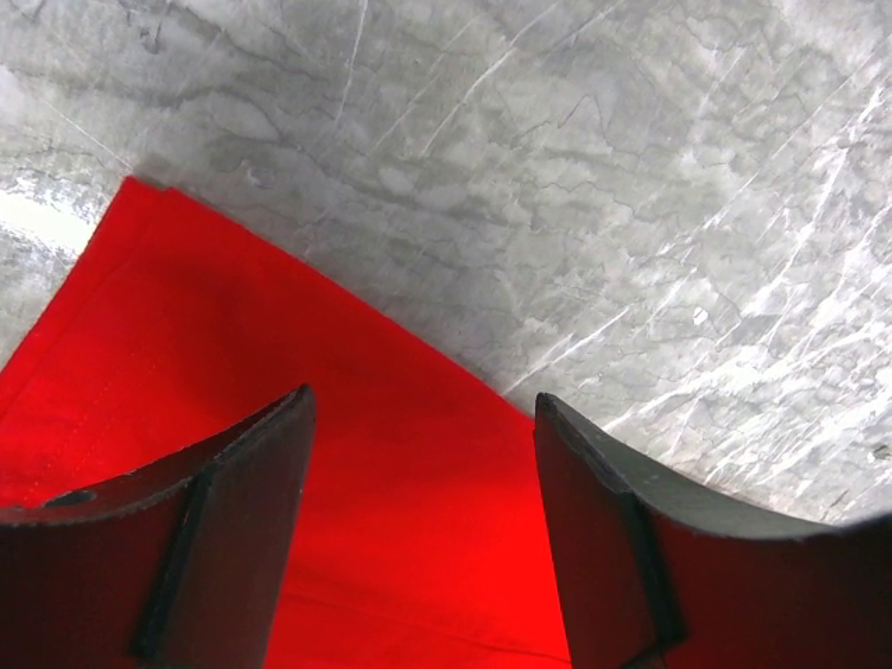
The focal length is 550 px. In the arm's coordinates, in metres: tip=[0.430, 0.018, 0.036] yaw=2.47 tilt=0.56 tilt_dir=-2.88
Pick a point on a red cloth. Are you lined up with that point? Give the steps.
Red cloth: at (181, 324)
Spot straight below the gripper: (404, 372)
Error right in the picture ~ -0.058 m
Error up in the picture ~ 0.023 m
Picture right, in the arm's axes = (cos(yaw), sin(yaw)) = (cos(2.47), sin(2.47)) = (-0.783, 0.622)
Picture up, in the arm's axes = (-sin(yaw), cos(yaw)) = (-0.622, -0.783)
Move = error right * picture right + error up * picture up = -0.058 * (-0.783, 0.622) + 0.023 * (-0.622, -0.783) = (0.031, -0.054) m
Goal = tip + move = (0.430, 0.018) + (0.031, -0.054) = (0.461, -0.036) m
Length of the move = sqrt(0.031**2 + (-0.054)**2) = 0.062 m
Lined up (within 0.02 m)? 0.062 >= 0.02, so no
